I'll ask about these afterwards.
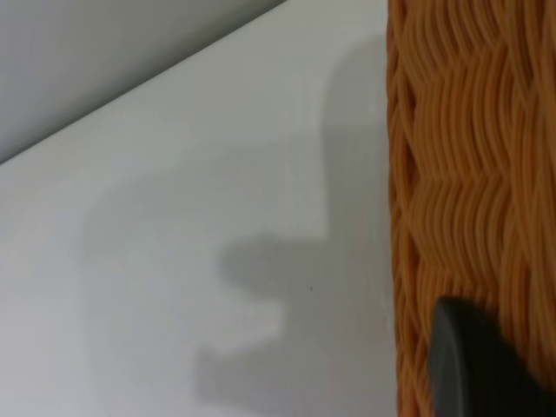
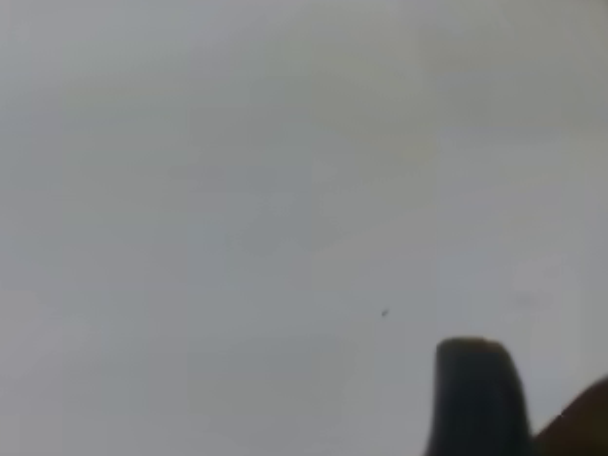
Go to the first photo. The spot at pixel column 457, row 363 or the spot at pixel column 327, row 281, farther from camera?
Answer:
The spot at pixel column 327, row 281
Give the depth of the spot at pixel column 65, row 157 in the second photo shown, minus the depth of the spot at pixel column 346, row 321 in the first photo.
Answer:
23.1 cm
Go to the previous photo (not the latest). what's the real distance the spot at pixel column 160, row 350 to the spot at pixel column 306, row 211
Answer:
11.5 cm
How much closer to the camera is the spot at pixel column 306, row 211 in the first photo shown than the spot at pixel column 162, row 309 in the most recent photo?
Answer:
19.8 cm
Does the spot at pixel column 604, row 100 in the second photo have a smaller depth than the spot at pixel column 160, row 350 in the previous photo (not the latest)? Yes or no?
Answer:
No
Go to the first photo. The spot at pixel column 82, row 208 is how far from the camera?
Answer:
31.9 cm
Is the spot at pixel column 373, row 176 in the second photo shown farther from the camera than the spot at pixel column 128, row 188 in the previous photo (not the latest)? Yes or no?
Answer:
Yes
